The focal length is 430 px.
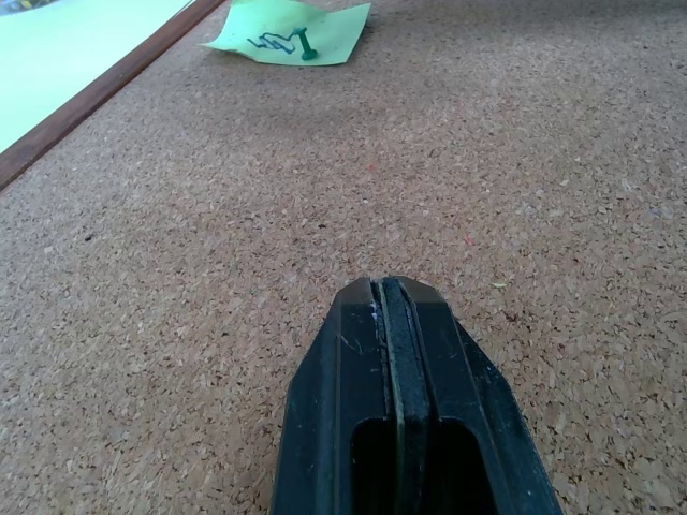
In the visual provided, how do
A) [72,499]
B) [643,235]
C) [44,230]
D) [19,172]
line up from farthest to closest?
[19,172]
[44,230]
[643,235]
[72,499]

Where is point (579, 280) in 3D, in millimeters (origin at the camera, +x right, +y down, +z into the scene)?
(60, 5, 107)

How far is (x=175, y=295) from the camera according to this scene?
12.2 centimetres

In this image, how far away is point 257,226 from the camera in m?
0.14

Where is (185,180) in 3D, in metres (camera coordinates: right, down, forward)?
(-0.058, -0.029, 0.155)

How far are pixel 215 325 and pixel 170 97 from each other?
0.13m

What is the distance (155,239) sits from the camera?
13.8 centimetres

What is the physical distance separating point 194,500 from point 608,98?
0.18 m

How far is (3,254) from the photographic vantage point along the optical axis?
0.14 m

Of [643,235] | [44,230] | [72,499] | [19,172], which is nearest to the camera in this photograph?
[72,499]

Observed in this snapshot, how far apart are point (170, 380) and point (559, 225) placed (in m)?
0.11

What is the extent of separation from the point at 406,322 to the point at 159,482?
0.06 metres

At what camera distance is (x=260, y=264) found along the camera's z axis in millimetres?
125

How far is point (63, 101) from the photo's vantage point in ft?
0.70

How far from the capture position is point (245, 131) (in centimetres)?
17.0

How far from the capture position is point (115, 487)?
0.299 ft

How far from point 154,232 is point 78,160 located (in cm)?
6.6

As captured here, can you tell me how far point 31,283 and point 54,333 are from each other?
0.03 meters

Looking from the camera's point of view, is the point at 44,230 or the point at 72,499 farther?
the point at 44,230

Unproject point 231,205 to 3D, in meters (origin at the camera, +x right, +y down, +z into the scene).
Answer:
(-0.038, -0.018, 0.143)

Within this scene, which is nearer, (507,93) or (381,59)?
(507,93)

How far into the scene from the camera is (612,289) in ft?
0.34

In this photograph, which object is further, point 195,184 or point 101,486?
point 195,184
